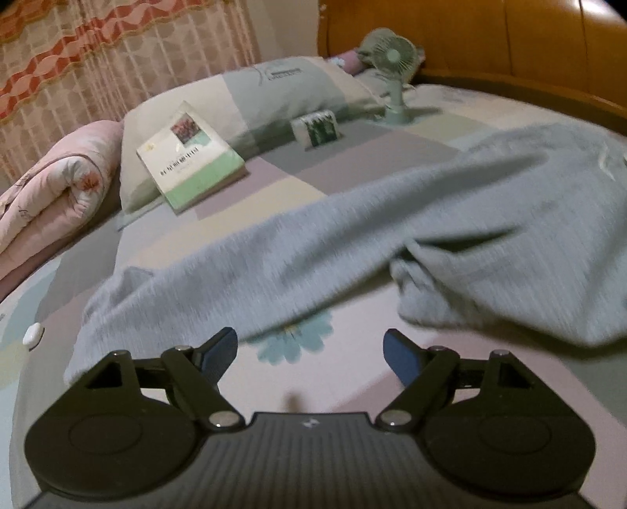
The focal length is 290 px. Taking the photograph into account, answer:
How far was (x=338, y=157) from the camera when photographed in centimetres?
47.8

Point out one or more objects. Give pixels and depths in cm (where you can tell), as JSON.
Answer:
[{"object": "light grey-blue hoodie", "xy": [392, 234]}, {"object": "pillow", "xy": [274, 93], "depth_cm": 57.9}, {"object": "wooden headboard", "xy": [509, 39]}, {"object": "small box", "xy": [315, 127], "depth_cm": 51.9}, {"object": "patchwork bed sheet", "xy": [352, 165], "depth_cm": 44.0}, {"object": "folded pink quilt", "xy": [51, 195]}]

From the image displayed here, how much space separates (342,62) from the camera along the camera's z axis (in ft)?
2.75

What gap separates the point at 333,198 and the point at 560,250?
219mm

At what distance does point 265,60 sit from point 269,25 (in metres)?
0.33

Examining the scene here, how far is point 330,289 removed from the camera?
0.843 ft

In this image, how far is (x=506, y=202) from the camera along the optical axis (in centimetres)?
27.7

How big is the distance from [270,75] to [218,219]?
1.390 feet

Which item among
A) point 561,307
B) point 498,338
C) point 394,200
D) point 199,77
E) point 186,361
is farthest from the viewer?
point 199,77

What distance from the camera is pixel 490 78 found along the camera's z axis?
62.4 centimetres

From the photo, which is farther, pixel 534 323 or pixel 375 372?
pixel 375 372

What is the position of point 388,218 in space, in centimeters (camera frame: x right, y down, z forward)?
(7.8, -4.7, 28.8)

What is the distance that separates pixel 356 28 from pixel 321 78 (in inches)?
30.37

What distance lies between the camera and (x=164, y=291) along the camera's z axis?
249 millimetres

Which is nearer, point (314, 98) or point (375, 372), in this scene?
point (375, 372)

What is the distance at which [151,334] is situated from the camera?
0.23 m

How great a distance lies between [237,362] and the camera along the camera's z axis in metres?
0.23

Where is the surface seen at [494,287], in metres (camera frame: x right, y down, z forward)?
(0.114, 0.014, 0.158)
